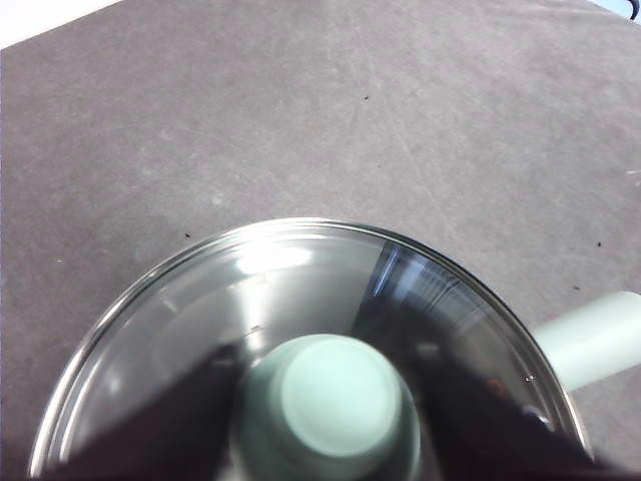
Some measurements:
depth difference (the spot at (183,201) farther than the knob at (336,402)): 25.7 cm.
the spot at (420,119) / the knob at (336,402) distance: 38.1 cm.
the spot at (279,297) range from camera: 17.3 cm.
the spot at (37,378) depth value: 27.1 cm.
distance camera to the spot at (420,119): 43.7 cm.
